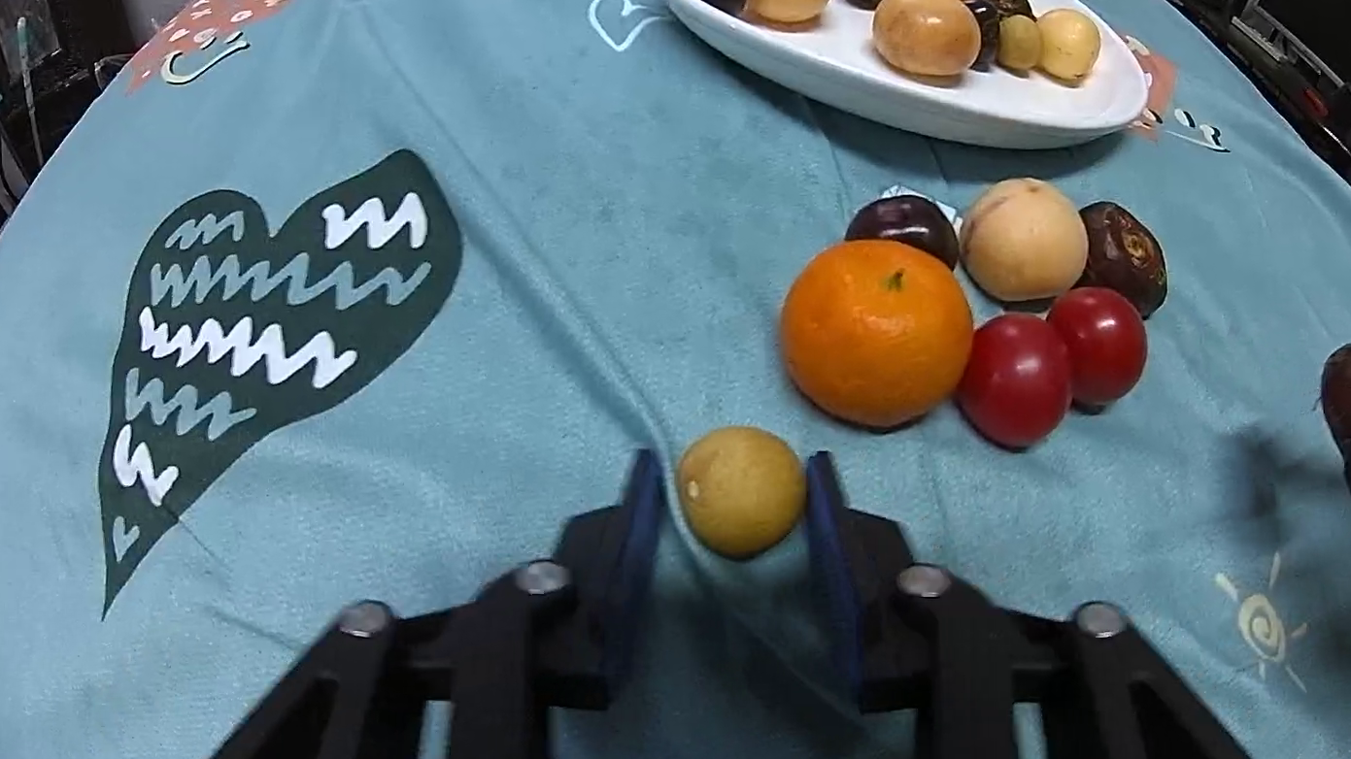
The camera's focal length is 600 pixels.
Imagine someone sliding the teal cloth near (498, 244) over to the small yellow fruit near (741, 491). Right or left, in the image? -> right
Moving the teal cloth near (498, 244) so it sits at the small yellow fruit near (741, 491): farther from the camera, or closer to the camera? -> closer
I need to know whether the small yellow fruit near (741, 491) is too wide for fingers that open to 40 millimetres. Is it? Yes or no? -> no
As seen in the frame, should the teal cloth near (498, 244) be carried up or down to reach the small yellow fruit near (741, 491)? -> down
